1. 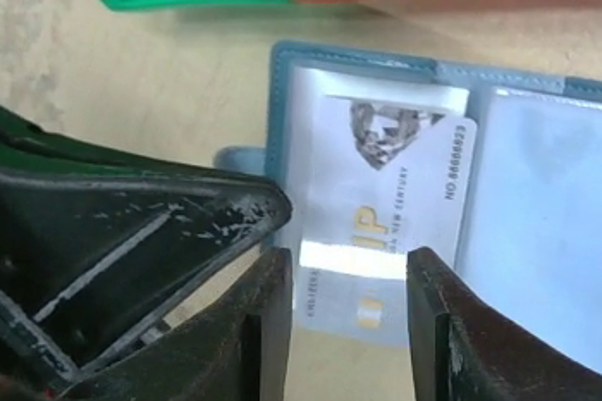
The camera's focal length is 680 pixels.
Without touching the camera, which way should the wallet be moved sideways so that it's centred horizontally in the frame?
left
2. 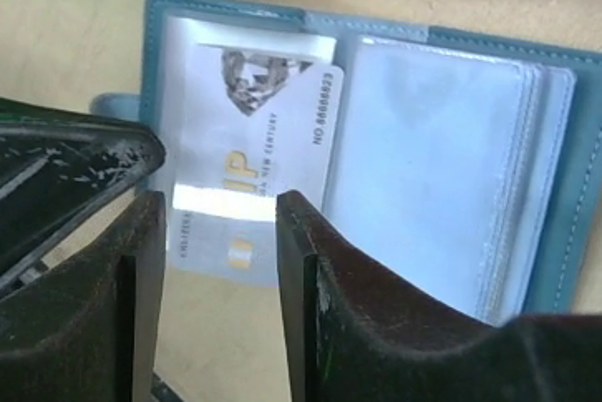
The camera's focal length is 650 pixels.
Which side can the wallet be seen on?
right
